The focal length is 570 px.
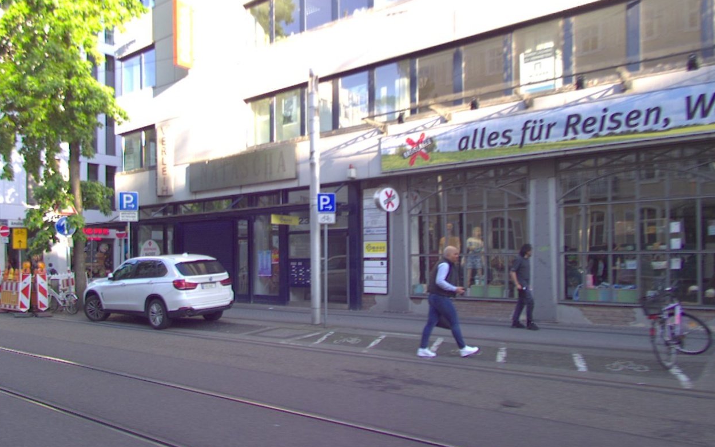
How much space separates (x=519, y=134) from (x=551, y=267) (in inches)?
117

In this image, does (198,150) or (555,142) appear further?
(198,150)

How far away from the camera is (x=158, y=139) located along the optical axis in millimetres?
20674

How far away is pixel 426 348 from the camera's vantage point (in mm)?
9347

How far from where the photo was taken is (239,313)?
16.1m

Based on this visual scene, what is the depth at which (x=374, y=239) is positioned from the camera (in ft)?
53.1

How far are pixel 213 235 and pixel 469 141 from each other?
10.1 meters

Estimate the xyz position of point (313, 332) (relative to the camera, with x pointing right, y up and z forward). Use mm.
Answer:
(-970, -2285, 12227)

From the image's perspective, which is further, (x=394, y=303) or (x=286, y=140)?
(x=286, y=140)

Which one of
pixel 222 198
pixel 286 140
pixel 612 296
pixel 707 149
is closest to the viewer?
pixel 707 149

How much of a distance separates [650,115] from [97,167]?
31.3 meters

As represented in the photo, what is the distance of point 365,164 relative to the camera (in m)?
15.8

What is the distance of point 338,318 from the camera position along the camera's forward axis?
1464 centimetres

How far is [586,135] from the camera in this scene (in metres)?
12.7

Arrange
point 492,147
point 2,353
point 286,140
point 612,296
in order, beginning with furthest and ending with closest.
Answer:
point 286,140, point 492,147, point 612,296, point 2,353

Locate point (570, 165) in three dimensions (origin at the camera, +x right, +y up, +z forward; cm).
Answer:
(522, 138, 1505)

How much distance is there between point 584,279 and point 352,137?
694cm

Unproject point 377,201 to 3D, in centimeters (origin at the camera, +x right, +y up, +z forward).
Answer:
(53, 60, 1624)

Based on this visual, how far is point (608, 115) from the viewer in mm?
12536

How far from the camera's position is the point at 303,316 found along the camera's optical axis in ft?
49.7

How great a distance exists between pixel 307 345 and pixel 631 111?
26.0ft

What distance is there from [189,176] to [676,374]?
16348 mm

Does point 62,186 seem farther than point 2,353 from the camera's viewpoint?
Yes
